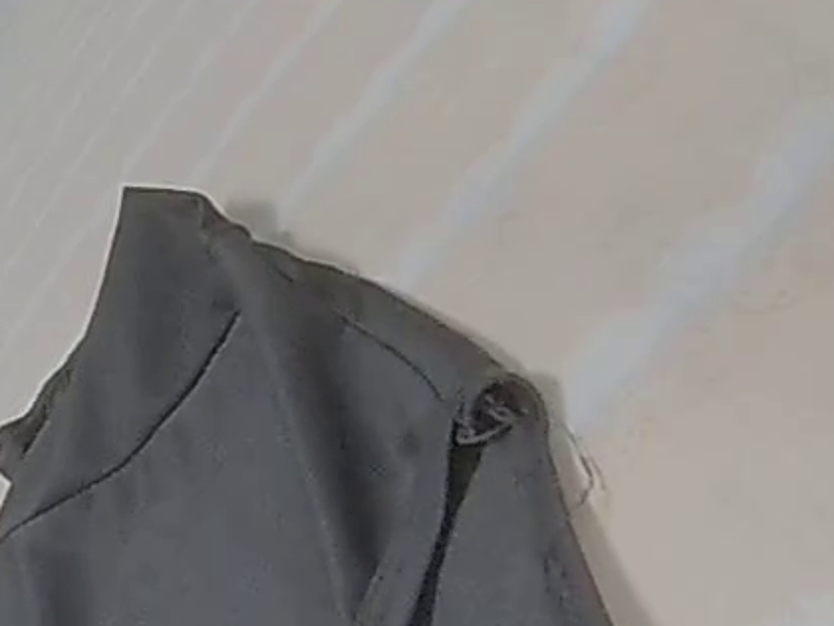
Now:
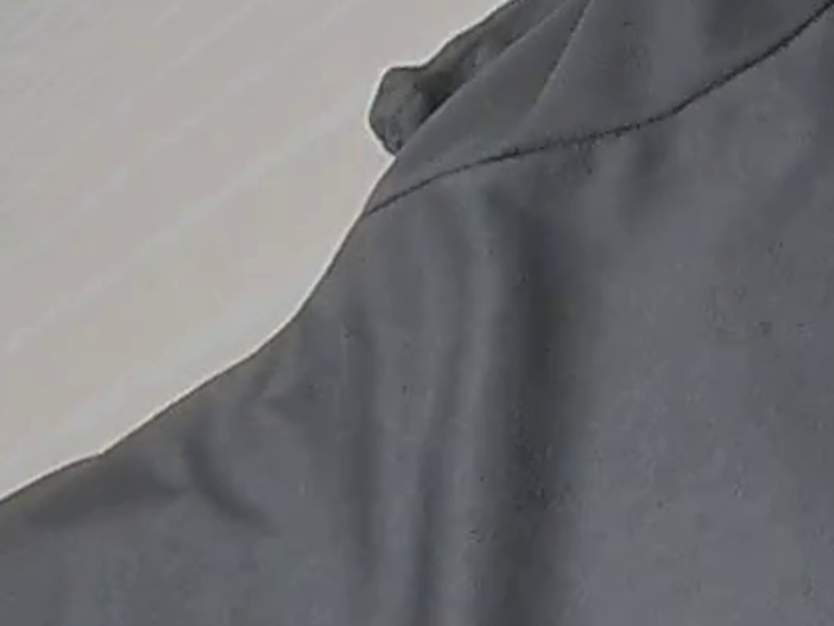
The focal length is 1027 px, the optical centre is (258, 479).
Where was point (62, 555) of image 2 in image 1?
out of view
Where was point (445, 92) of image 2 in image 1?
[30, 439]
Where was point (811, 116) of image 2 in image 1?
[202, 448]
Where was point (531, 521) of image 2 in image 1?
out of view
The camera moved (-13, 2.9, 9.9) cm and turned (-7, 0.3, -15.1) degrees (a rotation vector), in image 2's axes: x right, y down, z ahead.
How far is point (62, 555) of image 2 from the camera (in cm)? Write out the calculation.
Same point in image 1: out of view, so can't triangulate
Depth ≈ 32.7 cm
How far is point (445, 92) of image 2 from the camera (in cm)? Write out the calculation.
Same point in image 1: (30, 439)
Lens distortion: too large to triangulate
Depth ≈ 29.5 cm
